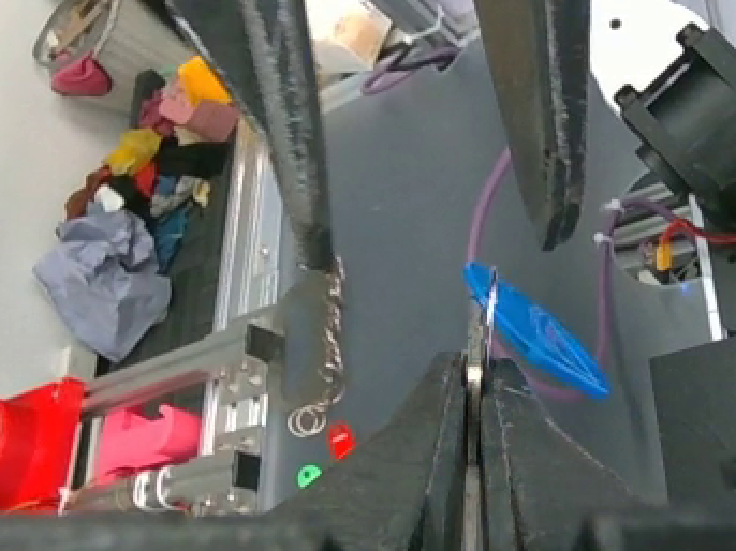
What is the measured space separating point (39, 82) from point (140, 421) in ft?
6.958

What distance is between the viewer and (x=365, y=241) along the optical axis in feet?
2.550

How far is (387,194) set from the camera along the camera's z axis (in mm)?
781

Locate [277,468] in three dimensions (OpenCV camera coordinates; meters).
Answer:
(-0.075, 0.165, 0.743)

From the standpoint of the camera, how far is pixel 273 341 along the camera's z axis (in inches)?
31.66

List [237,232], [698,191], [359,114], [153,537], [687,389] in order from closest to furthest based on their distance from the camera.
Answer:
[153,537] → [698,191] → [687,389] → [359,114] → [237,232]

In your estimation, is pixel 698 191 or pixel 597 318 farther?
pixel 597 318

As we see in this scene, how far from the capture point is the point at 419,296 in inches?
27.77

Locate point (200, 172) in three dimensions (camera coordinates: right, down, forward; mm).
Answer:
(-498, -314, 2660)

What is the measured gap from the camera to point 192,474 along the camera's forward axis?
78.1 cm

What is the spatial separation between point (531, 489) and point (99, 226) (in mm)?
2512

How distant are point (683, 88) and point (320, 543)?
444 millimetres

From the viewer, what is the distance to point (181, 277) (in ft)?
8.318

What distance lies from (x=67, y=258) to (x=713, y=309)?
220.0 cm

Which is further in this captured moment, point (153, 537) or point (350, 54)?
point (350, 54)

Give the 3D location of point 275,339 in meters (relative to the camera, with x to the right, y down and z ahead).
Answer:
(-0.082, 0.059, 0.803)

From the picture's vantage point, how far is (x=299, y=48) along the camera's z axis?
11.7cm

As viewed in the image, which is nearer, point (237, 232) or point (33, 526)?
point (33, 526)

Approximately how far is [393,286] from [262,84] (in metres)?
0.614

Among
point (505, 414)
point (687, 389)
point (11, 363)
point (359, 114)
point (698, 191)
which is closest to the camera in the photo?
point (505, 414)

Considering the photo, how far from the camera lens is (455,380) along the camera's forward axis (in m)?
0.128

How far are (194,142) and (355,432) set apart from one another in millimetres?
2094

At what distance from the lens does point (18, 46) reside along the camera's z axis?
2.718m
